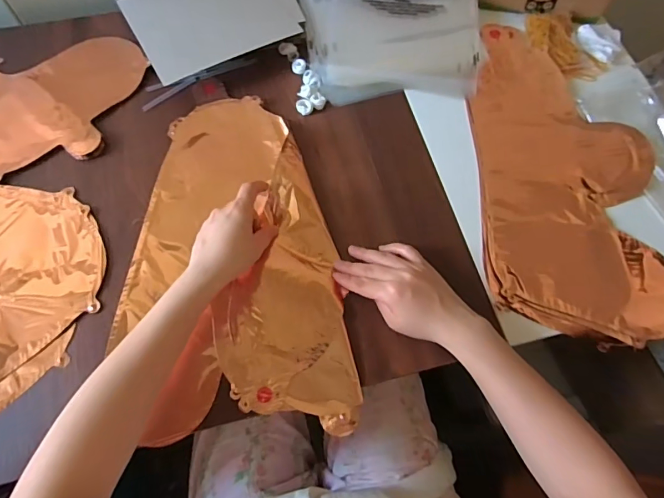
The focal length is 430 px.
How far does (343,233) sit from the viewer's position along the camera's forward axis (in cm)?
50.2

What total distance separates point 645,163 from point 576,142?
8.5 cm

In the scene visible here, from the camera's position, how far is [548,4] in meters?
0.63

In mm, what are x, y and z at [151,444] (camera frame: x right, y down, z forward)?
(-170, 184, 404)

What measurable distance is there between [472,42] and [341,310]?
0.41 meters

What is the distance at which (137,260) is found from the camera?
47.5 cm

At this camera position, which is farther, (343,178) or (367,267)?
(343,178)

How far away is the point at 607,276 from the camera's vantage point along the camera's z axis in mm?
501

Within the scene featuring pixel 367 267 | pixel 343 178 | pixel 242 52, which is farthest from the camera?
pixel 242 52

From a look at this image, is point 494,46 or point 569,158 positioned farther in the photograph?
point 494,46

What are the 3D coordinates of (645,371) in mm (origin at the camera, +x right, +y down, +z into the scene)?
(487, 190, 688)

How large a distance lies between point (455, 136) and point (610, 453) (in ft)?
1.25

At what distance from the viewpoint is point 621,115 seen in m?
0.59

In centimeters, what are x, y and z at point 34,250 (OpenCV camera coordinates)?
(-32.8, 0.2, 47.0)

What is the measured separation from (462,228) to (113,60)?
502 mm

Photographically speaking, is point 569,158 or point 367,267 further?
point 569,158

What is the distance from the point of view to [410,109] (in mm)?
580

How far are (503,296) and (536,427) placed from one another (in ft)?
0.46

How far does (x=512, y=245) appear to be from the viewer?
50.8 cm

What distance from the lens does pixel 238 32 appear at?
0.59 meters

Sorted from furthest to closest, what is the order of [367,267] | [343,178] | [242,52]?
[242,52] > [343,178] > [367,267]

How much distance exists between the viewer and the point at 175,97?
1.841 ft

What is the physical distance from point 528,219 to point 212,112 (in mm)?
410
